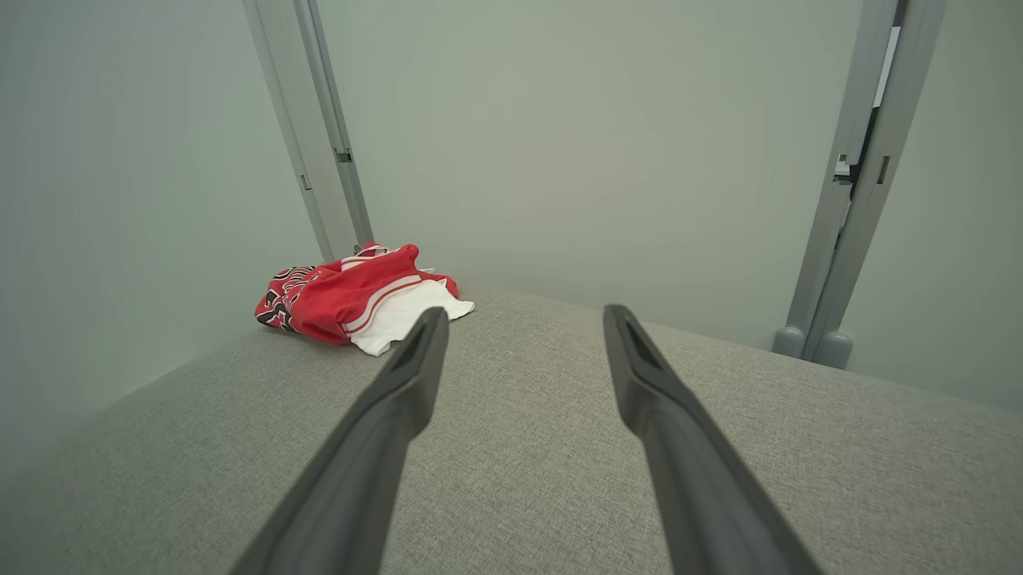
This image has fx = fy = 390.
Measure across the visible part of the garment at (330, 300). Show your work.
Physical span ≈ 19.2 cm
Opposite edges: (262, 322), (427, 271)
Span in the image = √((427 − 262)² + (322 − 271)²) = 173 px
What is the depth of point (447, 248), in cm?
85.7
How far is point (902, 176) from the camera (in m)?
0.44
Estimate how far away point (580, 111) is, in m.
0.59
